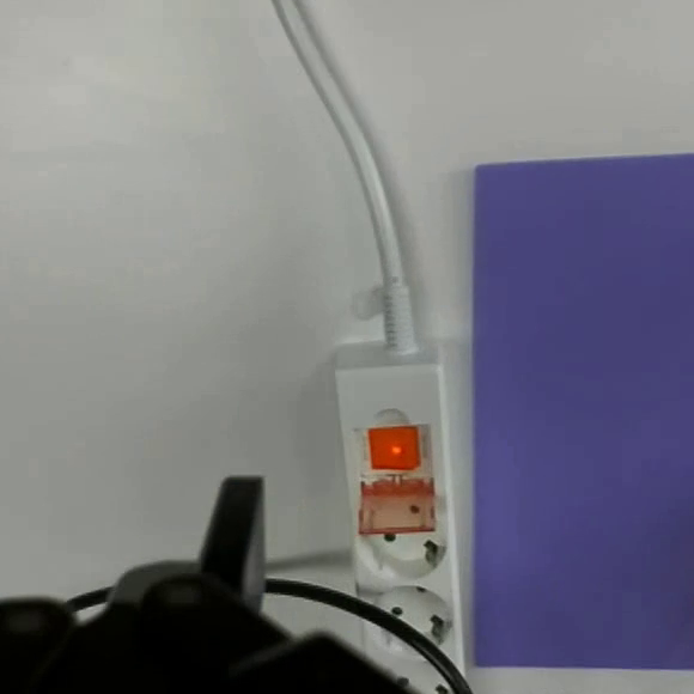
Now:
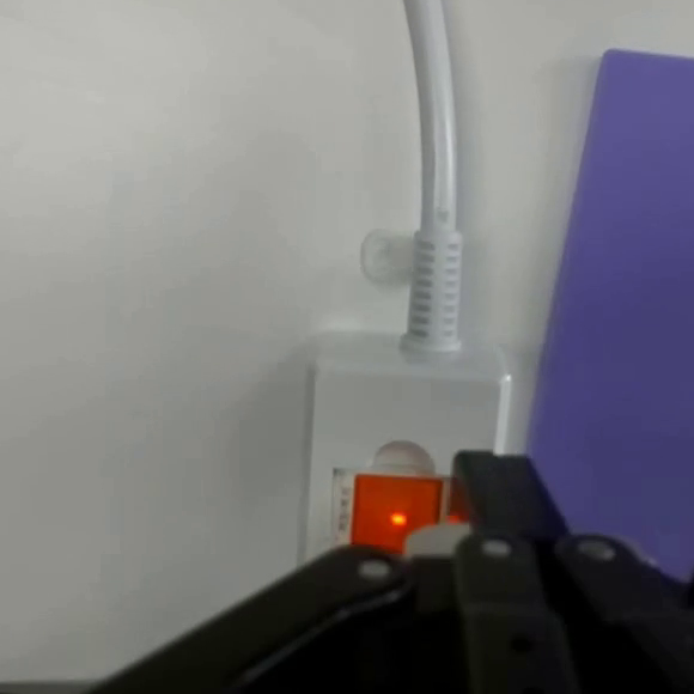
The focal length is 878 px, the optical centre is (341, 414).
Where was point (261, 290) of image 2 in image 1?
[298, 328]
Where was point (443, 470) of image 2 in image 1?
[415, 421]
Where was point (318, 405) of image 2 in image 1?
[338, 396]
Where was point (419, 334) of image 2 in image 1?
[392, 345]
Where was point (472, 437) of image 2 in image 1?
[426, 402]
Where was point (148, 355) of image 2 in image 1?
[238, 374]
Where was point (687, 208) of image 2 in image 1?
[542, 247]
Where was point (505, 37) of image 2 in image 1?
[417, 166]
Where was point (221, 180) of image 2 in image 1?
[266, 269]
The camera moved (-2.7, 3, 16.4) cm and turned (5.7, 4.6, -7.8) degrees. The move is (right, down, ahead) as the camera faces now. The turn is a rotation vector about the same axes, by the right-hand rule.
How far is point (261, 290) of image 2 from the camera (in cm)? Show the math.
Same point in image 1: (298, 328)
Lens distortion: small
With the camera's turn undone = (298, 328) rotated by (-5.7, -4.6, 7.8) degrees = (234, 405)
Disparity in y = 405 − 290 = 115 px
Pixels from centre = 405 − 414 = -9 px
Depth = (focal length × move down − pixels from centre × move ahead) ÷ disparity = (878 × 3 − (-9) × 16.4) ÷ 115 = (2634 − (-147.6)) ÷ 115 = 2781.6 ÷ 115 = 24.2 cm
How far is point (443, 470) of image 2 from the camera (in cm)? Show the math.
Same point in image 1: (415, 421)
Lens distortion: small
With the camera's turn undone = (415, 421) rotated by (-5.7, -4.6, 7.8) degrees = (337, 514)
Disparity in x = 337 − 443 = -106 px
Pixels from centre = 337 − 341 = -4 px
Depth = (focal length × move right − pixels from centre × move ahead) ÷ disparity = (878 × (-2.7) − (-4) × 16.4) ÷ (-106) = (-2370.6 − (-65.6)) ÷ (-106) = -2305 ÷ (-106) = 21.7 cm
